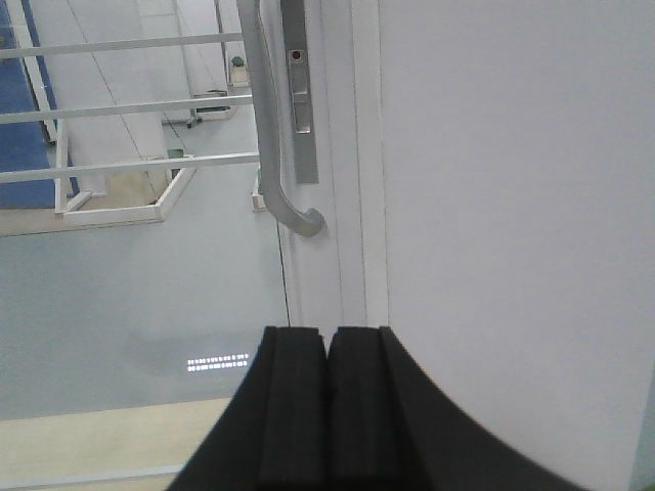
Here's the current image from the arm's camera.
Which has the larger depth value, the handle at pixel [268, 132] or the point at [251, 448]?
The handle at pixel [268, 132]
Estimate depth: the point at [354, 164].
58.5 cm
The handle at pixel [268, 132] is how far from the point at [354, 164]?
11.6 cm
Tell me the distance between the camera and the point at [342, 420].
8.5 cm
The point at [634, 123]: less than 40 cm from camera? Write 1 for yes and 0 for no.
0
